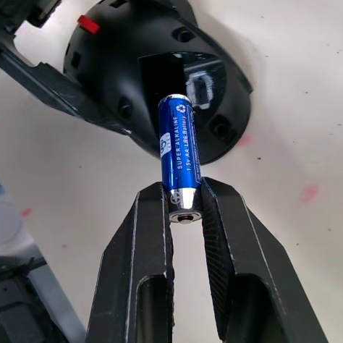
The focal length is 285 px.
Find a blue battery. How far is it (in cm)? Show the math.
Pixel: (178, 145)
Opposite edges: (160, 159), (198, 156)
Size in pixels = √((198 - 160)² + (159 - 156)²) = 38 px
Real size ≈ 1.4 cm
Distance from the camera = focal length · real size / size in pixels = 285 · 1.4 / 38 = 10.5 cm
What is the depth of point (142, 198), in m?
0.08
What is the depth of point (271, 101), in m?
0.14
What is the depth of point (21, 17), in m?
0.13
